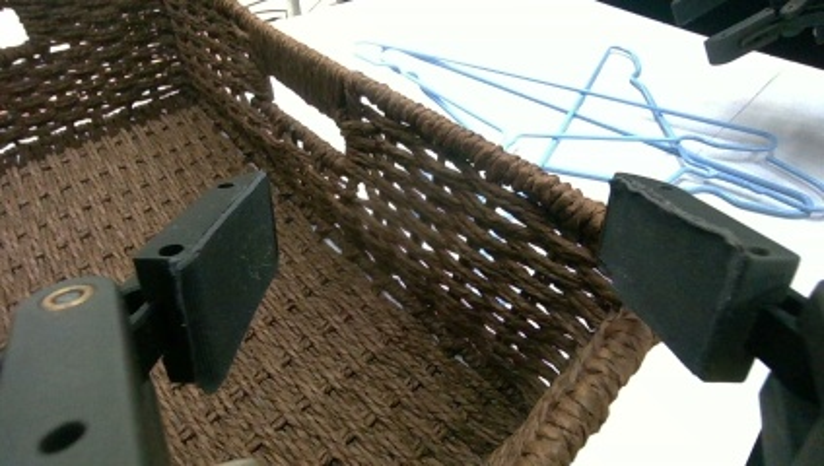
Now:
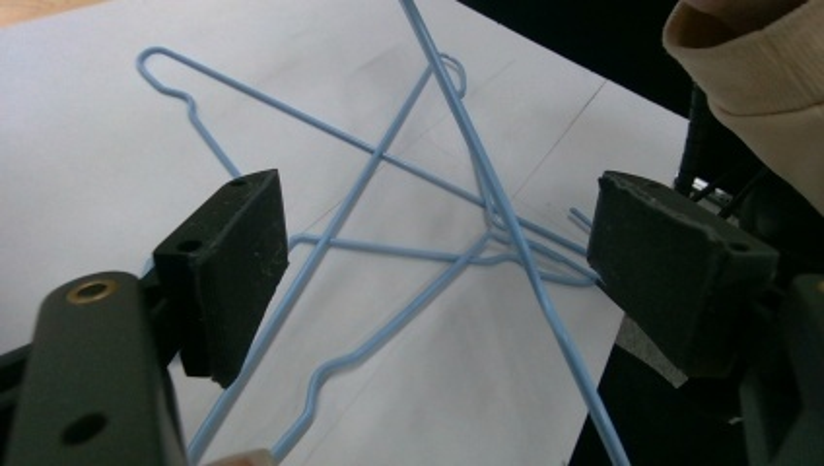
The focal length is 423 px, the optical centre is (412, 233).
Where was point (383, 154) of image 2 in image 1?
[576, 113]
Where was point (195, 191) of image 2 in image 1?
hidden
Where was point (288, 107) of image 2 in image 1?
[492, 81]
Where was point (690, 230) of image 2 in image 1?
on the gripper
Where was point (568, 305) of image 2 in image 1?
[774, 230]
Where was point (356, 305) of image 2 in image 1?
hidden
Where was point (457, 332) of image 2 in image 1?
hidden
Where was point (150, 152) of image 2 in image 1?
hidden
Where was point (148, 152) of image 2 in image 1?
hidden
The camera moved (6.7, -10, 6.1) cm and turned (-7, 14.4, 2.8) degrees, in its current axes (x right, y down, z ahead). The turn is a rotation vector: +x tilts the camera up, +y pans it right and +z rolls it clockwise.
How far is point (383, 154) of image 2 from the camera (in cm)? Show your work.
In image 1: (576, 113)
Lens distortion: small
Without the rotation = (576, 113) rotated by (7, -14.4, -2.8) degrees = (460, 59)
Disparity in y = 59 - 154 = -95 px
Pixels from centre = 59 - 233 = -174 px
Depth = (focal length × move down - pixels from centre × move ahead) / disparity = (423 × (-10) - (-174) × 6.1) / (-95) = (-4230 - (-1061.4)) / (-95) = -3168.6 / (-95) = 33.4 cm
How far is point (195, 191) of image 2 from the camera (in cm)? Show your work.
In image 1: hidden, so can't triangulate
Depth ≈ 27.3 cm
